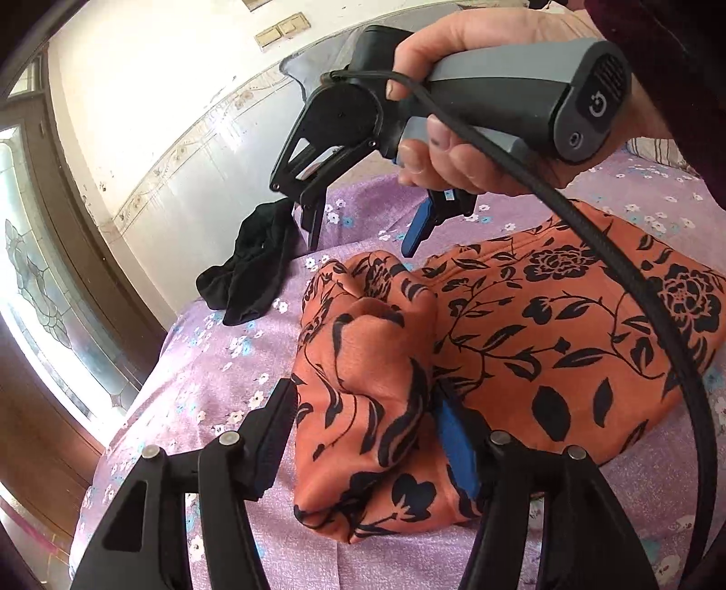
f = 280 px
Distance of the orange garment @ (536,345) from the lens, in cm? Return JSON. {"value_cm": 14.9}
So how far away from us is the surface at (146,436) in this picture, in cm? Return JSON. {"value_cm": 32.9}
Give me the depth of the surface at (242,354). Give it in cm. Return JSON. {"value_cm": 40.4}
Checking: how far is the surface at (361,199) from my camera right now, in cm? Return JSON. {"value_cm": 51.5}
